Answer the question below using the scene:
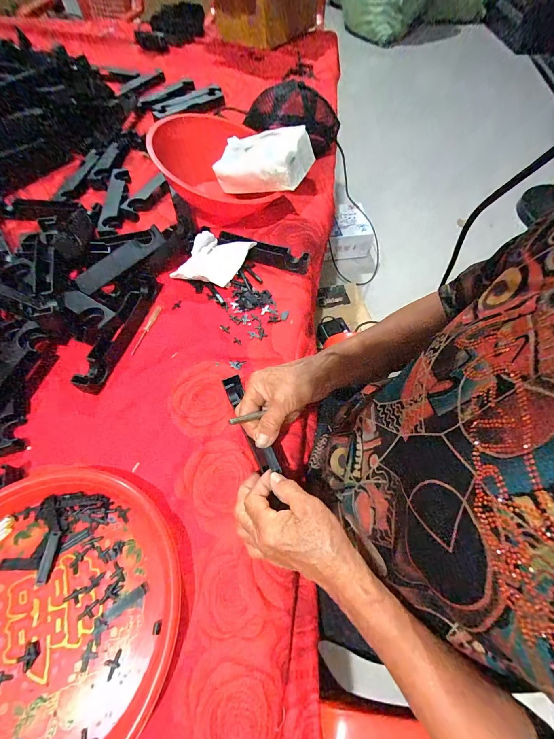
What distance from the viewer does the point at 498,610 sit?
0.537 feet

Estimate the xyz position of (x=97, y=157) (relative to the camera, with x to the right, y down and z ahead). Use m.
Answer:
(-0.390, -0.461, 0.668)

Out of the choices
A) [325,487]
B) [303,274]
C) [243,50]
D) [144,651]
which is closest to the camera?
[144,651]

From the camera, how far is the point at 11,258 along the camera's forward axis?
1.503ft

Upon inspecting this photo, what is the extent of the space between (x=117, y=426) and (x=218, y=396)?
0.432 ft

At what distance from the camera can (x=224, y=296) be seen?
1.628 ft

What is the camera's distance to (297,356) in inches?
17.64

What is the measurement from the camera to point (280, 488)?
0.30 meters

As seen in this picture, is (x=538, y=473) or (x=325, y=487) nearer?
(x=538, y=473)

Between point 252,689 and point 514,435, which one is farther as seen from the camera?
point 252,689

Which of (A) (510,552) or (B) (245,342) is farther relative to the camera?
(B) (245,342)

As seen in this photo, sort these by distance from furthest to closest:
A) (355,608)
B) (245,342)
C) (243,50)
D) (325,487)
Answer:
(243,50)
(245,342)
(325,487)
(355,608)

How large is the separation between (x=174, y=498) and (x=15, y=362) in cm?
27.1

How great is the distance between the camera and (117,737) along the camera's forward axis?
0.24 m

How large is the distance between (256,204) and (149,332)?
0.29 meters

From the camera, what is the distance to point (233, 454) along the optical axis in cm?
37.2

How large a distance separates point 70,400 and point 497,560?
0.46 meters

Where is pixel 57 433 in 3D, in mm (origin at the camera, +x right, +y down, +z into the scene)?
(-274, 80, 382)

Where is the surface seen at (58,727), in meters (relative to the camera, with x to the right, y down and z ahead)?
(-0.177, 0.289, 0.248)

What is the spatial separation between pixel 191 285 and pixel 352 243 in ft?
3.08

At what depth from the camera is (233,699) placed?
0.844 feet

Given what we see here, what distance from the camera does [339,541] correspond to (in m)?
0.26

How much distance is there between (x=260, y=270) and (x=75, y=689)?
53.5cm
